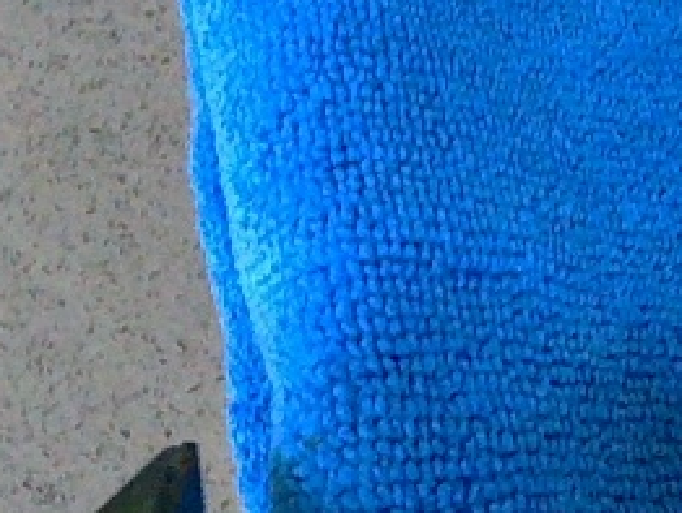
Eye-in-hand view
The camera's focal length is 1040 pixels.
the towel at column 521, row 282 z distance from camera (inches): 4.4
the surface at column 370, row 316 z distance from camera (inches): 4.1
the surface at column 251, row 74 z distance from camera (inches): 4.8
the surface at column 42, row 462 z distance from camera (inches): 11.0
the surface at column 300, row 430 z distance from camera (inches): 3.9
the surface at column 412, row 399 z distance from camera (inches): 4.0
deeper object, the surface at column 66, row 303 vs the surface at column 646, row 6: surface at column 66, row 303
